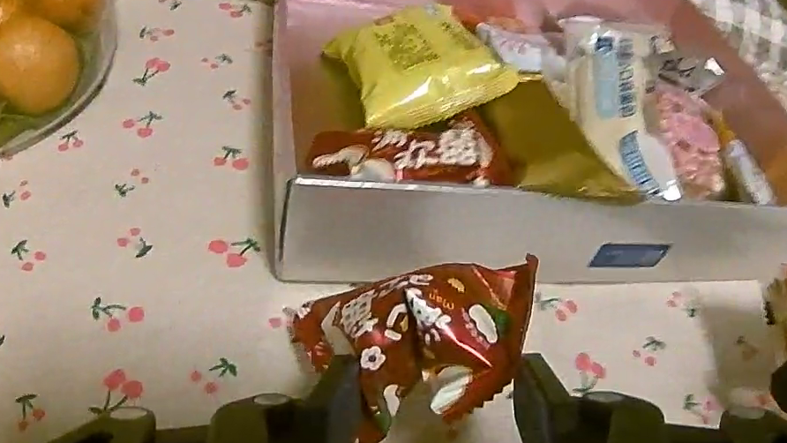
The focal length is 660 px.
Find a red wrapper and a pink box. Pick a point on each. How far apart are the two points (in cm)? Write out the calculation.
Red wrapper: at (464, 155), depth ≈ 22.0 cm
Pink box: at (336, 230), depth ≈ 19.7 cm
Gap across the image ≈ 4.7 cm
Depth gap = 22.0 − 19.7 = 2.3 cm
Distance = √(gap across the image² + depth gap²) = √(4.7² + 2.3²) = 5.2 cm
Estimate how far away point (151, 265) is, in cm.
20.3
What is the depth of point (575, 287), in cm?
24.2
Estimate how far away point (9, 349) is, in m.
0.167
